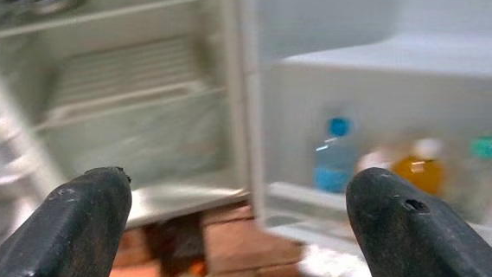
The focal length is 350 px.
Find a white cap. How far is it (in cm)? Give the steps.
Pixel: (427, 148)
Edges: (427, 138), (427, 159)
Apparent size = 159 - 138 = 21 px
True size ≈ 3.0 cm
Distance = focal length × true size / apparent size = 350 × 3.0 / 21 = 50.0 cm
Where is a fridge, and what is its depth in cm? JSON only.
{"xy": [233, 34], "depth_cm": 58.0}
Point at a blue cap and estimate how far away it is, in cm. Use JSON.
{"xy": [339, 125], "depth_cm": 51.7}
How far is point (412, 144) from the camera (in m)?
0.507
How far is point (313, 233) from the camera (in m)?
0.634
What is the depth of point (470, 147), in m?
0.469
